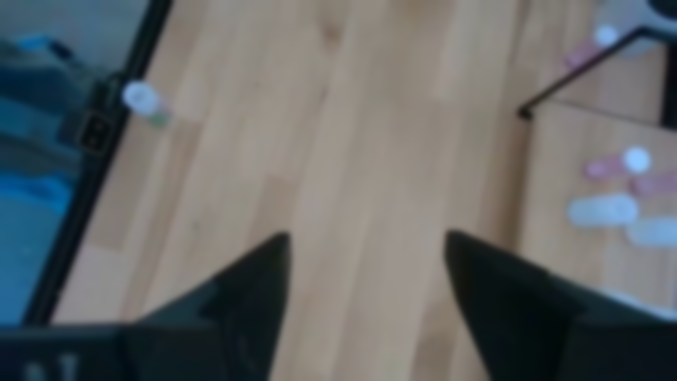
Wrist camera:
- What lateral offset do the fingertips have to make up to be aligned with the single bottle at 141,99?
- 23.2 cm left
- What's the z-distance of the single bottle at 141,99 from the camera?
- Approx. 38.7 cm
